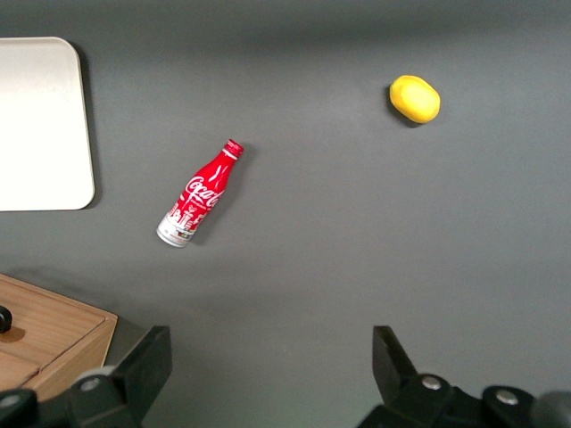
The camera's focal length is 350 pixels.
How far off is pixel (x=374, y=184) from whoever took this picture? Answer in a sentence.
Answer: The depth of pixel (x=374, y=184) is 0.558 m.
I want to know how far pixel (x=228, y=210) is from the camera. Answer in a sentence.
Answer: Pixel (x=228, y=210) has a depth from the camera of 0.568 m.
what depth is pixel (x=330, y=409) at
Answer in a sentence.
Answer: Pixel (x=330, y=409) appears at a camera distance of 0.629 m.
Please identify which of pixel (x=365, y=117) and pixel (x=149, y=397) is nearest the camera. Answer in a sentence.
Answer: Pixel (x=365, y=117) and pixel (x=149, y=397) differ in depth, and the closer of them is pixel (x=149, y=397).
Tell me the distance from the viewpoint to pixel (x=391, y=392). Answer in a sentence.
Answer: The scene depth at pixel (x=391, y=392) is 0.108 m.
